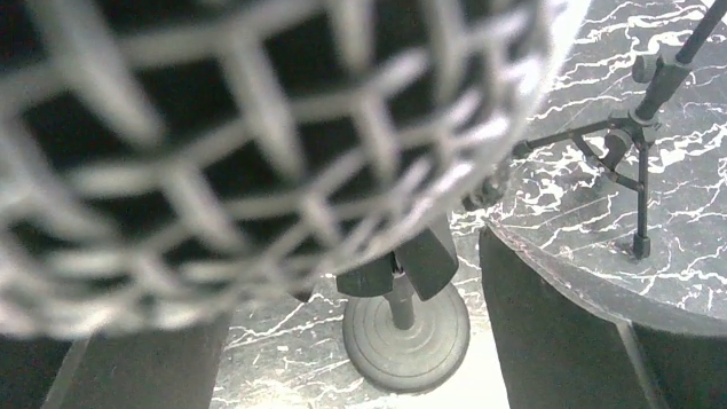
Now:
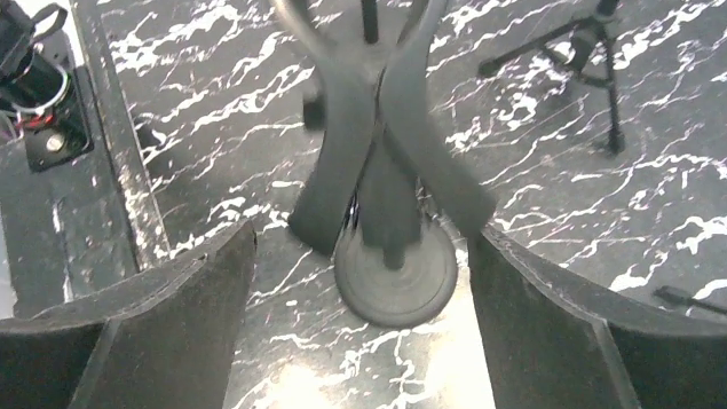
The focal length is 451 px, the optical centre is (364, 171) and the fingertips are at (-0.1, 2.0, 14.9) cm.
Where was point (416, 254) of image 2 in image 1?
[427, 316]
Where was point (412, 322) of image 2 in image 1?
[415, 387]
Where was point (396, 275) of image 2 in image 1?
[404, 335]
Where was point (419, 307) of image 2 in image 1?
[425, 372]
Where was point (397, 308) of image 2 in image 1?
[401, 370]
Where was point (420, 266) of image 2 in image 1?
[430, 328]
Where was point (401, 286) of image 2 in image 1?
[407, 347]
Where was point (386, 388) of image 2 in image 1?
out of view
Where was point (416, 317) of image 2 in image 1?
[419, 383]
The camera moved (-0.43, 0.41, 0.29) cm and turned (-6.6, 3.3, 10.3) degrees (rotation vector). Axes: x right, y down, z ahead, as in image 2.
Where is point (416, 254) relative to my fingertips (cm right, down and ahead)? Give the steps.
In image 1: (427, 316)
Lens distortion: small
With the camera's turn undone = (427, 316) rotated by (6.6, -3.3, -10.3) degrees = (419, 249)
Shift in y = 249 − 254 = -5 px, too small to triangulate
Depth by eye ≈ 40.4 cm
Right of the camera = (x − centre x) × depth ÷ focal length = (416 − 364) × 40.4 ÷ 451 = 4.7 cm
Down from the camera = (y − centre y) × depth ÷ focal length = (254 − 171) × 40.4 ÷ 451 = 7.4 cm
Offset = (right, down, depth) − fingertips = (4.7, 7.4, 40.4) − (-0.1, 2.0, 14.9) = (4.8, 5.4, 25.5) cm
Between the fingers? no
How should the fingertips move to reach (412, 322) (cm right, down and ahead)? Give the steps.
In image 1: (415, 387)
Lens distortion: small
With the camera's turn undone = (415, 387) rotated by (6.6, -3.3, -10.3) degrees = (419, 316)
Shift in x = 419 − 412 = 7 px, too small to triangulate
Depth by eye ≈ 38.0 cm
Right of the camera = (x − centre x) × depth ÷ focal length = (412 − 364) × 38.0 ÷ 451 = 4.0 cm
Down from the camera = (y − centre y) × depth ÷ focal length = (322 − 171) × 38.0 ÷ 451 = 12.7 cm
Offset = (right, down, depth) − fingertips = (4.0, 12.7, 38.0) − (-0.1, 2.0, 14.9) = (4.1, 10.7, 23.1) cm
Between the fingers? no
